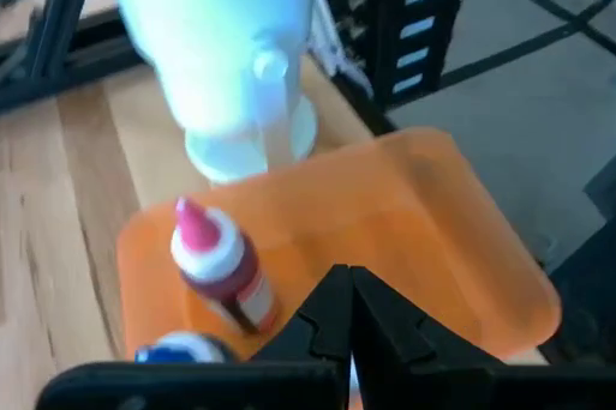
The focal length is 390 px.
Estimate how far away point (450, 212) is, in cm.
24.0
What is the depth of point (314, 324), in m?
0.07
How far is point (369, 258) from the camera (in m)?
0.25
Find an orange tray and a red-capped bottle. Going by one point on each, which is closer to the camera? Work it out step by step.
Orange tray: pixel (382, 205), depth: about 26.5 cm
Red-capped bottle: pixel (211, 249), depth: about 15.2 cm
Comparison: 15.2 < 26.5
Closer: red-capped bottle
